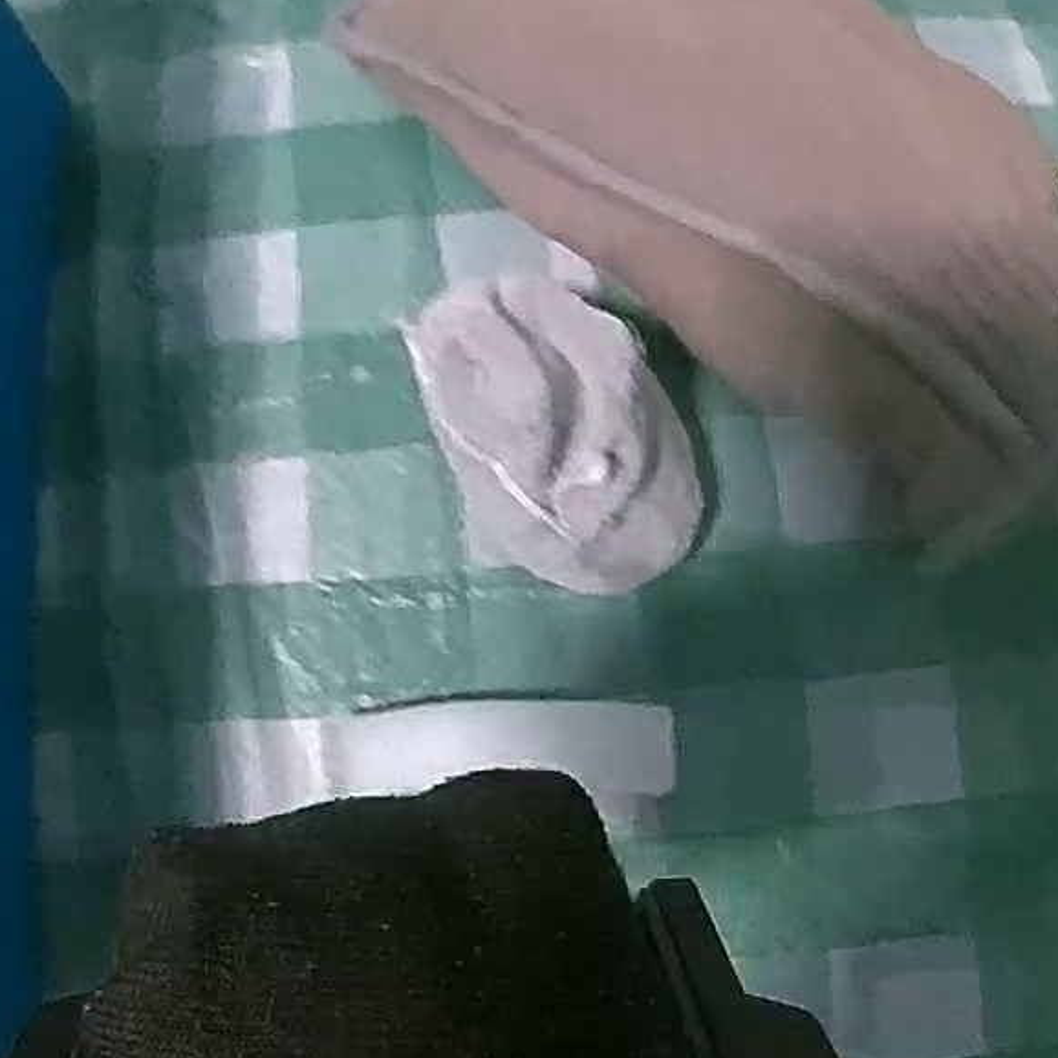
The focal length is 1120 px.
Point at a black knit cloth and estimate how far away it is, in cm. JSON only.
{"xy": [387, 1044], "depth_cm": 7.7}
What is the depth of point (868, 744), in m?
0.227
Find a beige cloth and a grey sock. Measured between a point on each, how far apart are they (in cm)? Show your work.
Beige cloth: pixel (835, 209), depth ≈ 19.6 cm
Grey sock: pixel (561, 432), depth ≈ 20.1 cm
Gap across the image ≈ 7.1 cm
Depth gap = 20.1 − 19.6 = 0.5 cm
Total distance = √(gap across the image² + depth gap²) = √(7.1² + 0.5²) = 7.1 cm
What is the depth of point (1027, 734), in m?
0.223
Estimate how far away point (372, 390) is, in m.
0.249
